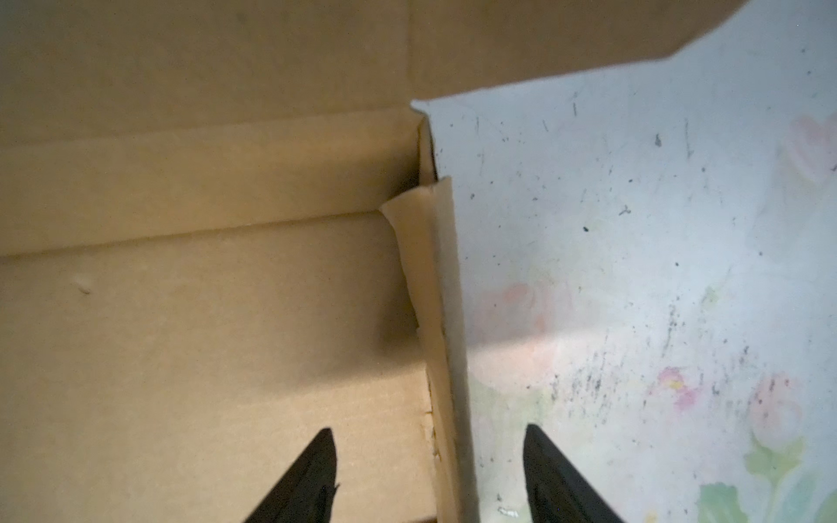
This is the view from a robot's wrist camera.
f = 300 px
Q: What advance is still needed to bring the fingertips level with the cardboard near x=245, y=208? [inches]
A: 2
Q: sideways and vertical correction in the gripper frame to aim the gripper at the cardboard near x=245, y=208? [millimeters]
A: 68 left, 58 up
